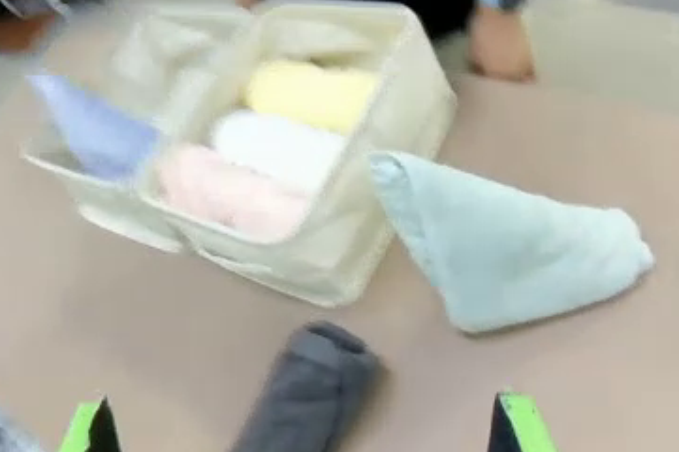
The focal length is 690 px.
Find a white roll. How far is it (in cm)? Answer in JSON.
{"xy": [281, 144], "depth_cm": 70.8}
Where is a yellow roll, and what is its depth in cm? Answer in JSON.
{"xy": [313, 93], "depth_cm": 73.0}
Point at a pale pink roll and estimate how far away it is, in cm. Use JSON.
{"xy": [221, 187], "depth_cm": 69.6}
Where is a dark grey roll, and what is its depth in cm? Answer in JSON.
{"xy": [292, 432], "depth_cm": 54.6}
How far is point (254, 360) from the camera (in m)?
0.676
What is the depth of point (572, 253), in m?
0.531
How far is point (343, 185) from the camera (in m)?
0.599
